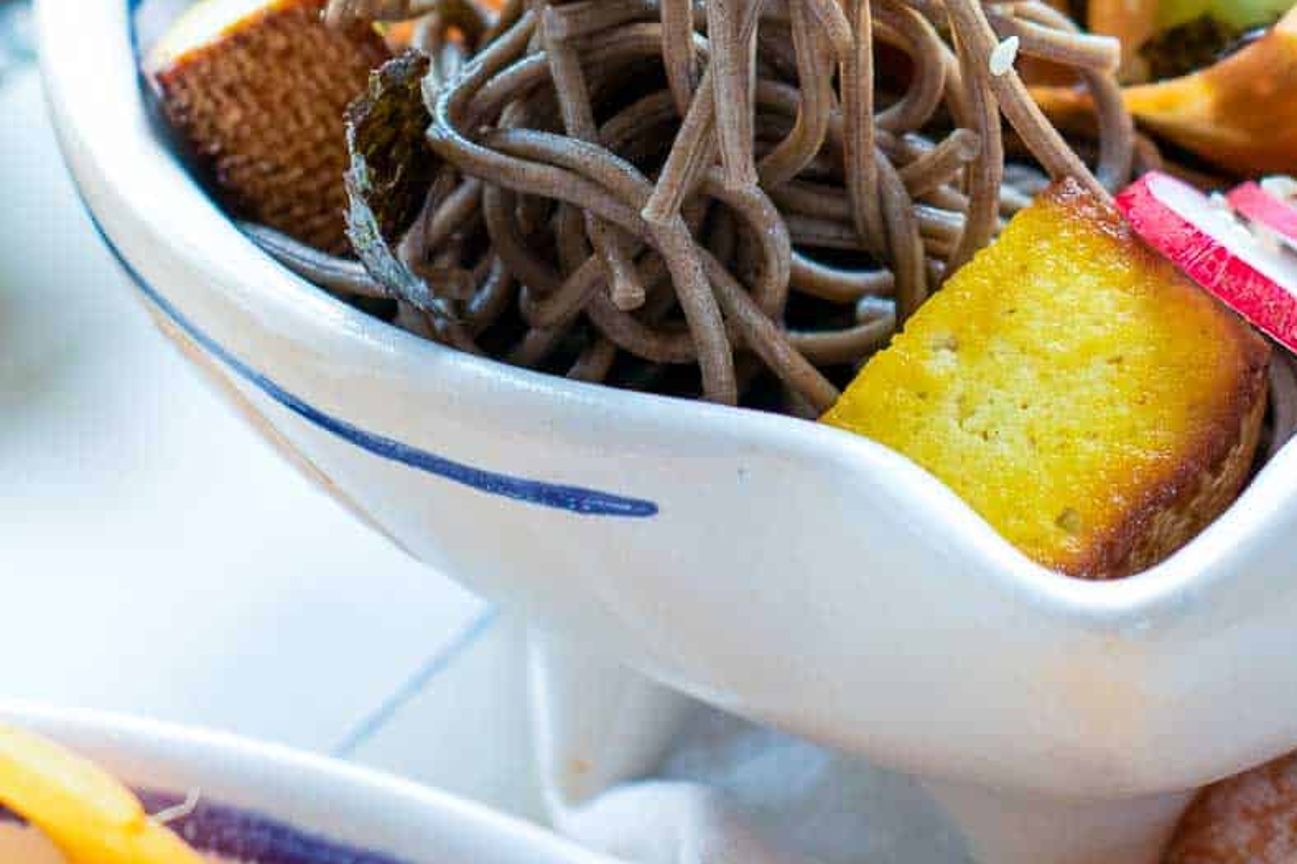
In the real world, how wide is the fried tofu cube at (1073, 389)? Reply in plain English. The width across the fried tofu cube at (1073, 389) works out to 30 millimeters.
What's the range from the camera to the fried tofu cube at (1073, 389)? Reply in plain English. Measured from the camera, the fried tofu cube at (1073, 389) is 347 millimeters away.
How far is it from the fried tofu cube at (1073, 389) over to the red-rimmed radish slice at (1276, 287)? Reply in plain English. The distance separating the fried tofu cube at (1073, 389) and the red-rimmed radish slice at (1276, 287) is roughly 21 millimeters.
